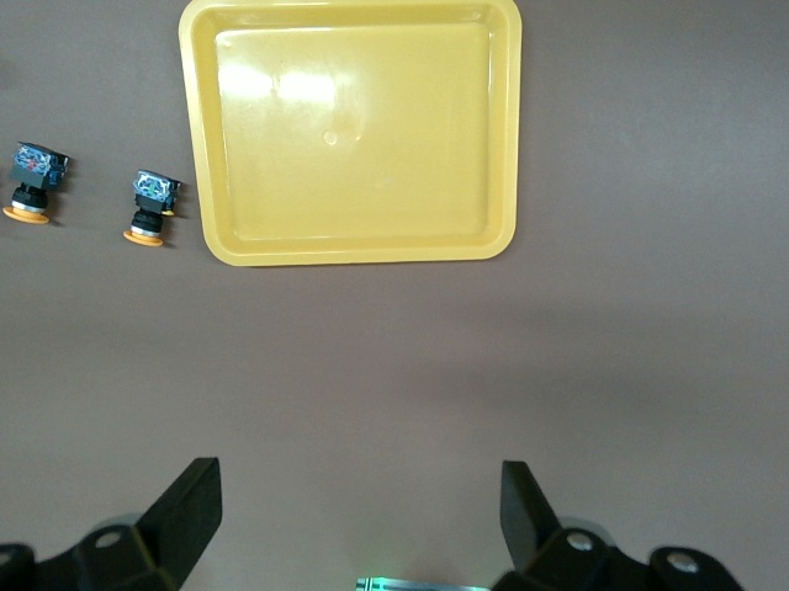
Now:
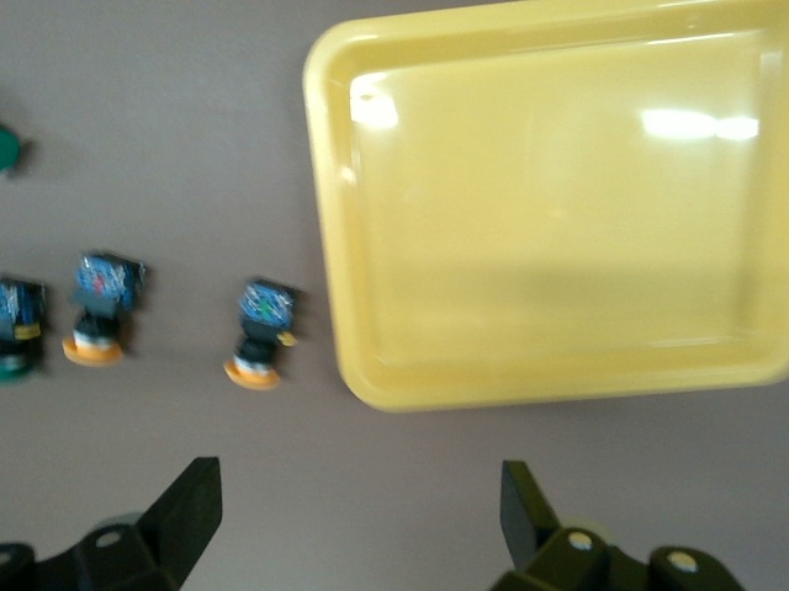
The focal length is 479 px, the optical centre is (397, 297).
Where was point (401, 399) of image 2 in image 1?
[245, 259]
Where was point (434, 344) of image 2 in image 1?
[274, 226]
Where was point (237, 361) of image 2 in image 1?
[133, 228]
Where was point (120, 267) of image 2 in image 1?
[48, 154]
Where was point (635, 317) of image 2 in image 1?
[412, 215]
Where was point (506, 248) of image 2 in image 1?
[322, 160]
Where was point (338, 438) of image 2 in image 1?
[207, 294]
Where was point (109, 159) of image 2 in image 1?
[42, 76]
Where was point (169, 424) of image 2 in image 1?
[83, 278]
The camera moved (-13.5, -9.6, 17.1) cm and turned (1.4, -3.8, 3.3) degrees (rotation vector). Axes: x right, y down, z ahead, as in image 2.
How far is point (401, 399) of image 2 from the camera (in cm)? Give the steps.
In image 1: (245, 259)
Lens distortion: small
Corrected for the turn = (245, 259) rotated by (-1.4, 3.8, -3.3) degrees = (278, 279)
Disparity in x = 278 − 401 = -123 px
Pixels from centre = 278 − 397 = -119 px
Depth = (focal length × move right − pixels from centre × move ahead) / disparity = (479 × (-13.5) − (-119) × 17.1) / (-123) = (-6466.5 − (-2034.9)) / (-123) = -4431.6 / (-123) = 36.0 cm
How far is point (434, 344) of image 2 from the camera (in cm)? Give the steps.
In image 1: (274, 226)
Lens distortion: small
Corrected for the turn = (274, 226) rotated by (-1.4, 3.8, -3.3) degrees = (304, 245)
Disparity in x = 304 − 434 = -130 px
Pixels from centre = 304 − 397 = -93 px
Depth = (focal length × move right − pixels from centre × move ahead) / disparity = (479 × (-13.5) − (-93) × 17.1) / (-130) = (-6466.5 − (-1590.3)) / (-130) = -4876.2 / (-130) = 37.5 cm
